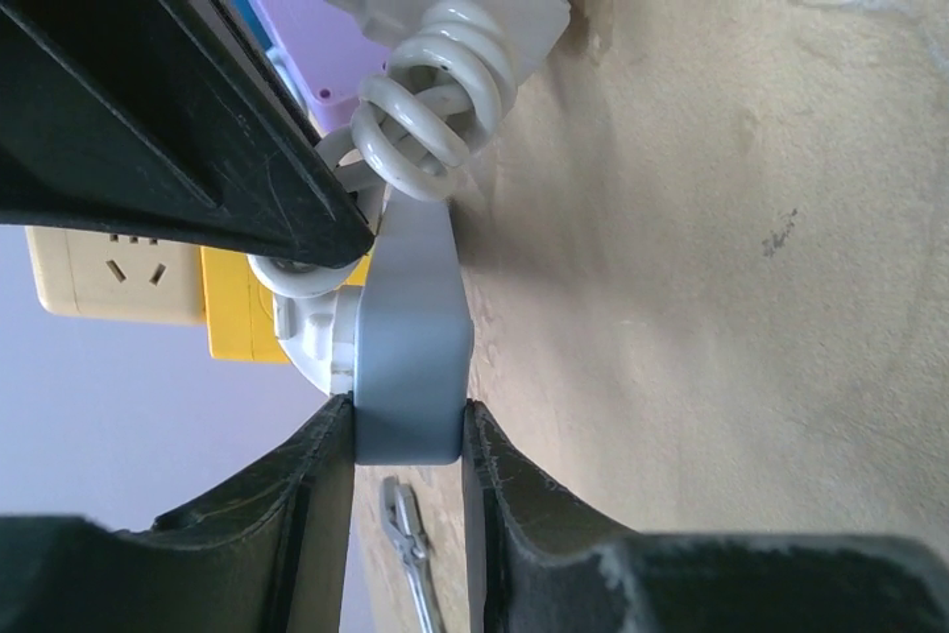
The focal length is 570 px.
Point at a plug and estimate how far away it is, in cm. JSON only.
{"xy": [110, 276], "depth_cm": 19.7}
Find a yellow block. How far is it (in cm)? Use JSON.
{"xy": [237, 297], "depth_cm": 20.1}
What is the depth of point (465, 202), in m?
0.267
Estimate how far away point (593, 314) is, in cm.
19.3
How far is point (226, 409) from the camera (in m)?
0.600
